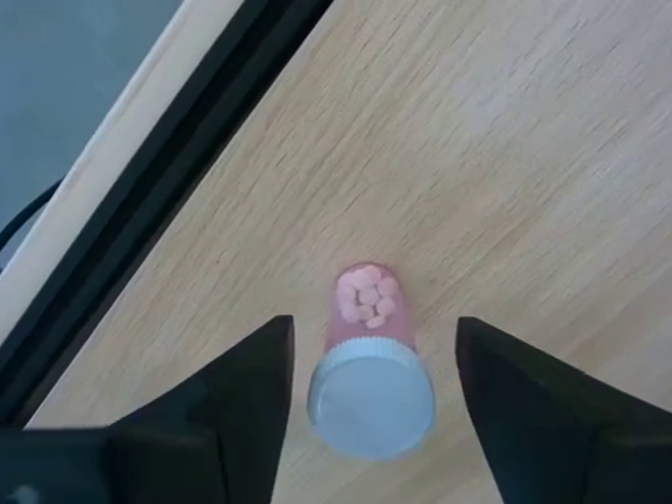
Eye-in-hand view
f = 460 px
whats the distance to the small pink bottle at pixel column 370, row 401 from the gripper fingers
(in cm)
2.1 cm
